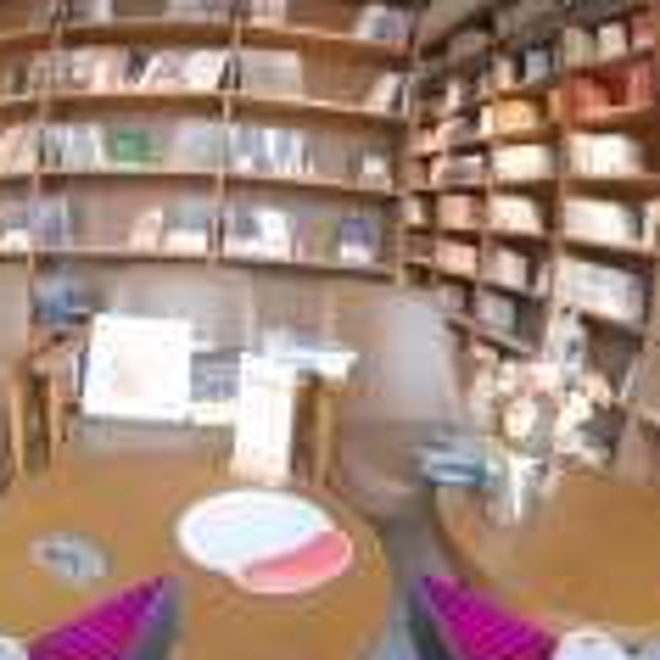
Prompt: What is the depth value of the round wooden table near (232,640)?
Response: Roughly 0.45 m.

Prompt: From this vantage point, how far off is pixel (97,416)?
Response: Close to 1.22 m.

Prompt: is pixel (444,97) behind pixel (165,215) depth-wise
Reply YES or NO.
Response: YES

Prompt: How far are pixel (165,215) and the round wooden table near (232,640) from each other?
Response: Just about 2.27 m.

